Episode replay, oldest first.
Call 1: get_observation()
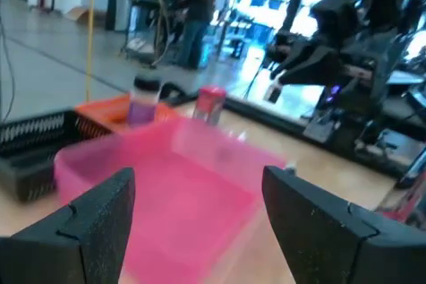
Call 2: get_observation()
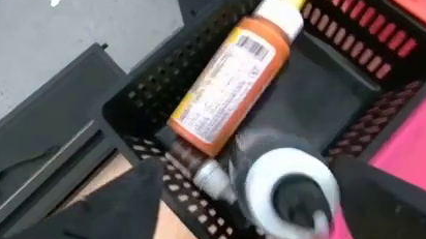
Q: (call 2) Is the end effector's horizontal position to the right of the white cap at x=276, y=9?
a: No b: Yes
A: a
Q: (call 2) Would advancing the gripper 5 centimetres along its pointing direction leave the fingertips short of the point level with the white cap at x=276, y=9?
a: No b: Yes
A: b
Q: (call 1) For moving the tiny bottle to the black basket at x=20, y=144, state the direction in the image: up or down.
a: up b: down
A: b
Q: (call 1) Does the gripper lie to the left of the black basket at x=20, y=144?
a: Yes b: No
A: b
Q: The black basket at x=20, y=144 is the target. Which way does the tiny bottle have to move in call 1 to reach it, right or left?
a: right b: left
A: b
